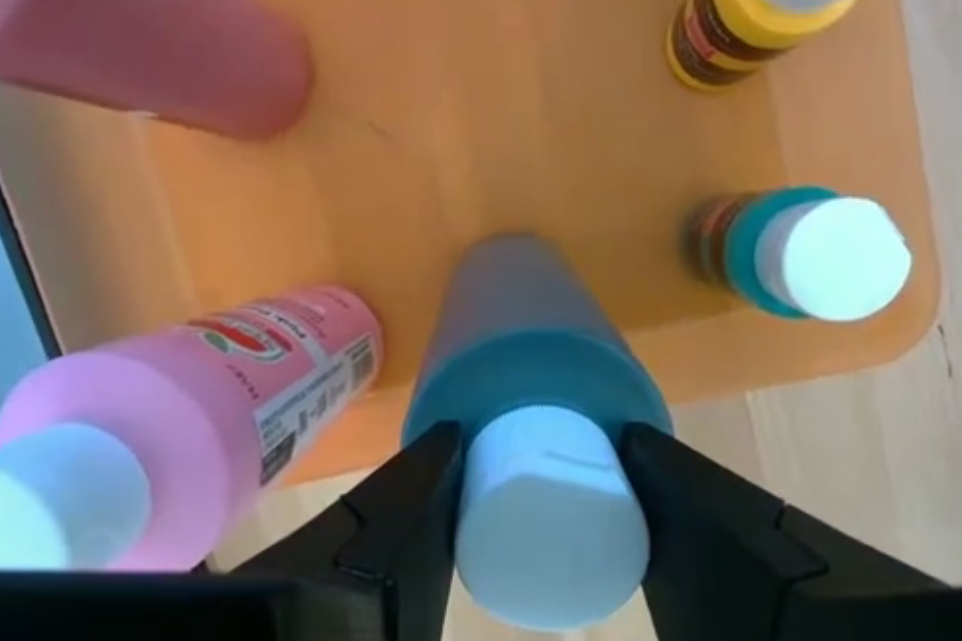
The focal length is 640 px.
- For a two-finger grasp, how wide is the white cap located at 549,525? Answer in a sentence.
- Edge to edge, the white cap located at 549,525 spans 2.4 cm.
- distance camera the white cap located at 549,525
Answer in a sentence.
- The white cap located at 549,525 is at a depth of 8.4 cm.
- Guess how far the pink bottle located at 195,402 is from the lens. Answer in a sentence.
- The depth of the pink bottle located at 195,402 is 12.2 cm.
